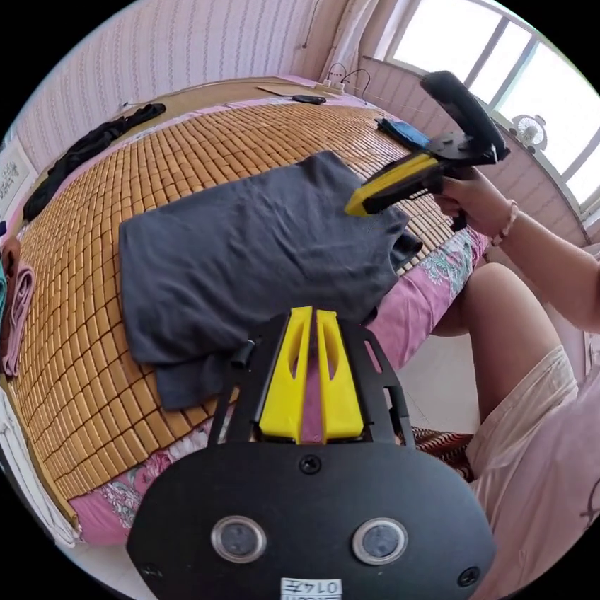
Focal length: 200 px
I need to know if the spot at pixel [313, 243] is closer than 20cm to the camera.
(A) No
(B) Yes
(A)
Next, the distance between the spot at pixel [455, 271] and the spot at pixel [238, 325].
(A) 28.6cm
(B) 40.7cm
(B)
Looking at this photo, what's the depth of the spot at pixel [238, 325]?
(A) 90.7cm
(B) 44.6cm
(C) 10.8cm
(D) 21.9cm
(D)
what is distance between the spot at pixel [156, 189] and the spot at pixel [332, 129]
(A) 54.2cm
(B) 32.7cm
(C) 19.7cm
(A)
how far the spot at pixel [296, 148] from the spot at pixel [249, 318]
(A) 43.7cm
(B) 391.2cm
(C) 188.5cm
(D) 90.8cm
(A)
